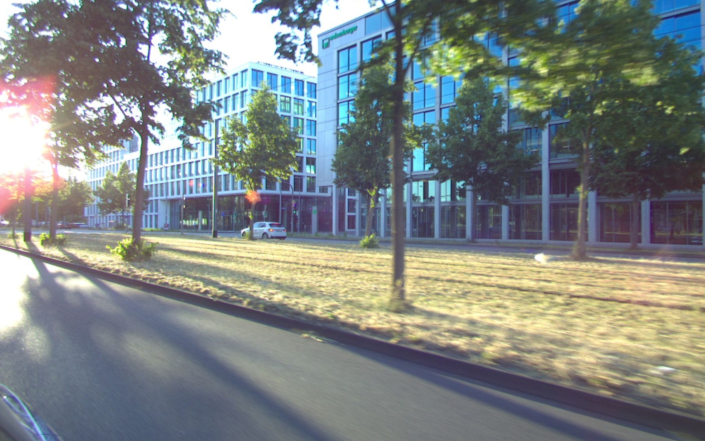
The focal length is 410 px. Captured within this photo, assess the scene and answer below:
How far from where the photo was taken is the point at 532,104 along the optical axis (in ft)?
16.4

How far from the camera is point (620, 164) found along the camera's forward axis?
73.4ft

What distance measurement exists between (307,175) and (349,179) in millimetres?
38119

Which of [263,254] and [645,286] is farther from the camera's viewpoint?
[263,254]

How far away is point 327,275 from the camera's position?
10.4m

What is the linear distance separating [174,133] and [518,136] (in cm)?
2398

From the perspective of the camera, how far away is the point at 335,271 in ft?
36.3

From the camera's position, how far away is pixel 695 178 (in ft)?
74.7

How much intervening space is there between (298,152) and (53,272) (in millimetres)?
19988

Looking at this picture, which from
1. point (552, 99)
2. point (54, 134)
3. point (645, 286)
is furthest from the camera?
point (54, 134)

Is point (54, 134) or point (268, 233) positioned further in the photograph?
point (268, 233)

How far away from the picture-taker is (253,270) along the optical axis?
11335mm

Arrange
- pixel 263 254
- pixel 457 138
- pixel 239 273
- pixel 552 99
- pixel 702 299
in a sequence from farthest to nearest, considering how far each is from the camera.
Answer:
pixel 457 138, pixel 263 254, pixel 239 273, pixel 702 299, pixel 552 99

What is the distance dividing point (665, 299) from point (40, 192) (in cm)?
3223

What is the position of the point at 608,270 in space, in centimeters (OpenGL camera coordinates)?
(712, -135, -1138)

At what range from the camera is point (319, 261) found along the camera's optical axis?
13.7m

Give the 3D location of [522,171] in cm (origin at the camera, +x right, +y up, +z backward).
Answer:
(1261, 348, -3013)

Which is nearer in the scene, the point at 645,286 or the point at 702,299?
the point at 702,299

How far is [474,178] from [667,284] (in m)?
22.0

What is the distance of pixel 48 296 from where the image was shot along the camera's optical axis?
8.15 meters

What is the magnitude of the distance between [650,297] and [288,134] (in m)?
24.0

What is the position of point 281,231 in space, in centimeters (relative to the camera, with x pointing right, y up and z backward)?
(-524, -80, -3033)

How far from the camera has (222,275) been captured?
9.81 m
